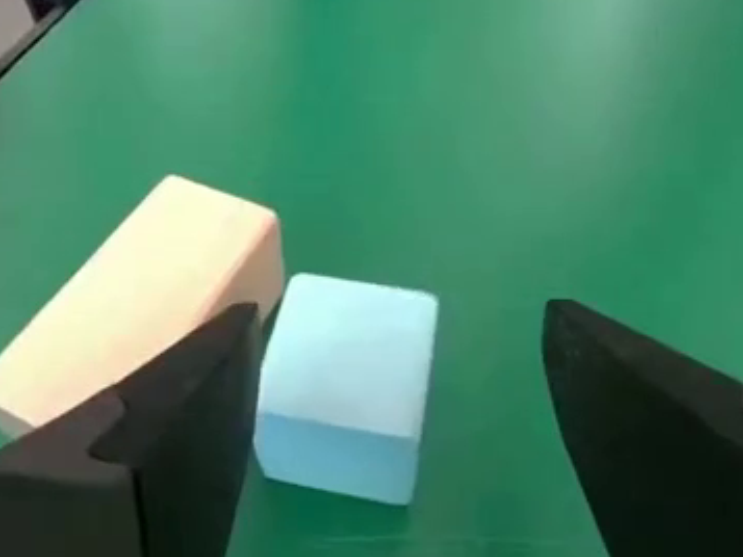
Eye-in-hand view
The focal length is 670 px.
Measure how far the blue block near 346,364 sits above or below the gripper's centerline in the wrist view. [m] 0.01 metres down.
Along the gripper's pointing direction, how far is the fingertip plane from the yellow block near 190,260, in m? 0.03 metres.
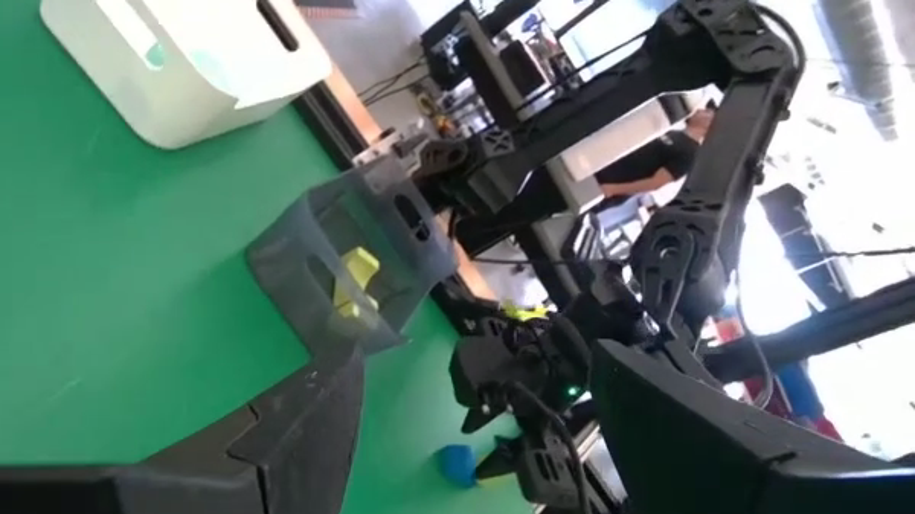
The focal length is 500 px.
Measure how far the white bin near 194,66 sits above or below the gripper's centerline in the wrist view. [m] 0.08 metres up.
Along the gripper's pointing direction, how far is the fingertip plane from the white bin, in m? 0.24 metres.
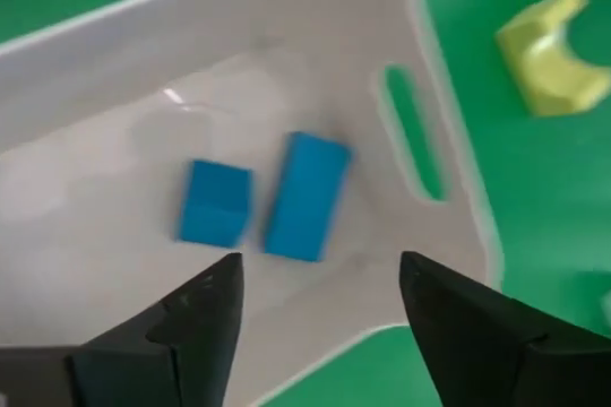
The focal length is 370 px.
Measure how far the blue block near 319,157 sits above or below the gripper's centerline in the wrist view. [m] 0.02 metres up.
Along the gripper's pointing direction, how far is the fingertip plane from the pale yellow-green block near 565,85, in m? 0.13 metres.
